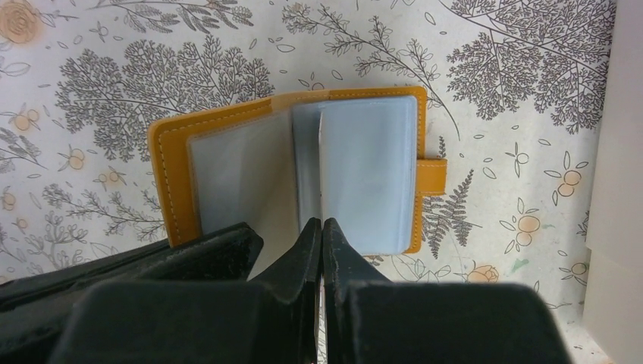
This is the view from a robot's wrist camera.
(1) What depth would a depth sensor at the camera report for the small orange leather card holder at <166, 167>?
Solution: 0.111 metres
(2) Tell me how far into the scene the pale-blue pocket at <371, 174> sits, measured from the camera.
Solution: 0.176 metres
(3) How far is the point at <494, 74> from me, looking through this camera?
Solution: 0.191 metres
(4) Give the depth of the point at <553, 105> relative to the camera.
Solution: 0.190 metres
